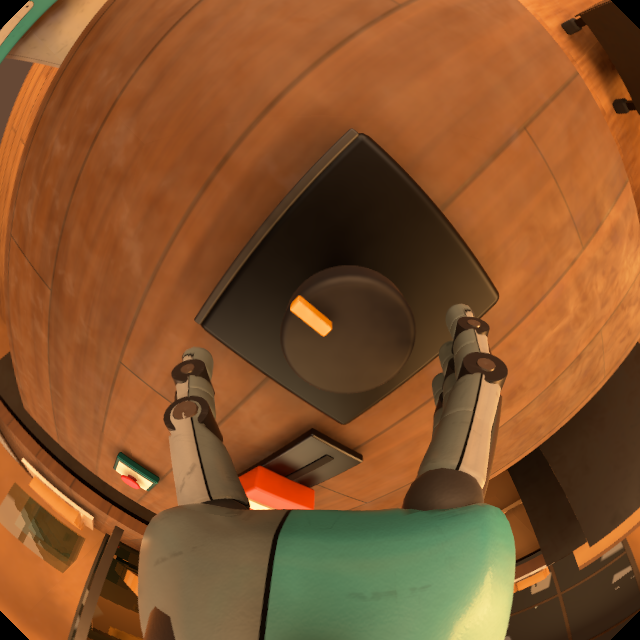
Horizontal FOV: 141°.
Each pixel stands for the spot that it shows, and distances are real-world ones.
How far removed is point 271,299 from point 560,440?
802 millimetres

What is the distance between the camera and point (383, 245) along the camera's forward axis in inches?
6.01

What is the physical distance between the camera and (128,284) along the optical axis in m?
0.197

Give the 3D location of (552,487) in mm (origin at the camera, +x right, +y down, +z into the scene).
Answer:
(920, 663, 577)

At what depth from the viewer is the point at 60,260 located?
0.603 ft

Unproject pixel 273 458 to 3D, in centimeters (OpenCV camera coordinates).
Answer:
(-5.4, 16.1, 27.0)

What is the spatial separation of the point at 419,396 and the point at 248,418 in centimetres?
18.2

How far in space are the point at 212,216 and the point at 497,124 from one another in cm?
23.5

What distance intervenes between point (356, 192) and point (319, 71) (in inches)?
4.00

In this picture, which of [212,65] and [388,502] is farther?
[388,502]

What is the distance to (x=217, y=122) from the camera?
0.140 meters

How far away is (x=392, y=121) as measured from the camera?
0.138 meters

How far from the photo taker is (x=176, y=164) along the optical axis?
0.501 feet

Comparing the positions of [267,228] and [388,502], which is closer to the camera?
[267,228]

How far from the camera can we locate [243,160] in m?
0.154

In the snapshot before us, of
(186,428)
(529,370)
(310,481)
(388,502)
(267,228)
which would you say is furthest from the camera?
(388,502)

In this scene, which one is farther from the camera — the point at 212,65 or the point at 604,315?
the point at 604,315

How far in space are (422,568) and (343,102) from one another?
0.696ft

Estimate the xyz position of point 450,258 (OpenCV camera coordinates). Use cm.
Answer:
(8.6, -4.1, 15.4)

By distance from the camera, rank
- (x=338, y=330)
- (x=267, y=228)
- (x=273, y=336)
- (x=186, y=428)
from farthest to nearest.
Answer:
(x=273, y=336), (x=267, y=228), (x=338, y=330), (x=186, y=428)

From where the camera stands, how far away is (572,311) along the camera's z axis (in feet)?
0.634

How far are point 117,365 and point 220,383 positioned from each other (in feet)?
0.468

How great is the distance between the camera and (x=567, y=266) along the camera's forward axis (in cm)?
17.3
